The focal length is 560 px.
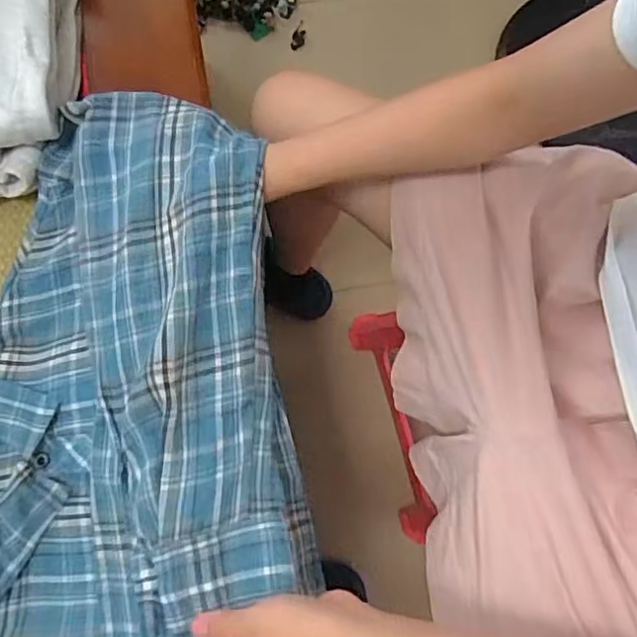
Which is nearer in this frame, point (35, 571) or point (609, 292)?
point (609, 292)

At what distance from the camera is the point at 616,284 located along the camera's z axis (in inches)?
16.85

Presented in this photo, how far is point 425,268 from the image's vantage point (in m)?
0.484

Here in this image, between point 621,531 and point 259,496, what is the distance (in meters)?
0.253

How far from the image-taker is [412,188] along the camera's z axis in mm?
475

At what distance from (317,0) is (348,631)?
3.536 ft

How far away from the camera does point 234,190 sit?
1.473ft

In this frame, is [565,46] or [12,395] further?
[12,395]

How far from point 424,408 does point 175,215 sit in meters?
0.284

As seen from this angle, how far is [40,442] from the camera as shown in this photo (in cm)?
47.1

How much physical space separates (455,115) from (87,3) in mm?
439

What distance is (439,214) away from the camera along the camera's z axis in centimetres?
47.1

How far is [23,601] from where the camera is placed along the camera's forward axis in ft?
1.577

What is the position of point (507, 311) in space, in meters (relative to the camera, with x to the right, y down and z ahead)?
(0.148, -0.011, 0.473)

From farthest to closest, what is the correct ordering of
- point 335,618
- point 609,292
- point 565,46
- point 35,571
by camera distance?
point 35,571
point 609,292
point 335,618
point 565,46

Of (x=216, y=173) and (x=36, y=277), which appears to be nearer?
(x=216, y=173)

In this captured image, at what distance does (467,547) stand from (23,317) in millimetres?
416

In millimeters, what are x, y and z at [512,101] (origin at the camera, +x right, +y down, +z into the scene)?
(133, -153, 388)

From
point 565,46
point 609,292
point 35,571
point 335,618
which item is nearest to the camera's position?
point 565,46

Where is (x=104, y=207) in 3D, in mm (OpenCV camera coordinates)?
(-188, -99, 466)

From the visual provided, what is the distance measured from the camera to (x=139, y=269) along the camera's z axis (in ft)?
1.464

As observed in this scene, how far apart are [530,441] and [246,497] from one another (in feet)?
0.712

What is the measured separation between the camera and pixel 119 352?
447mm
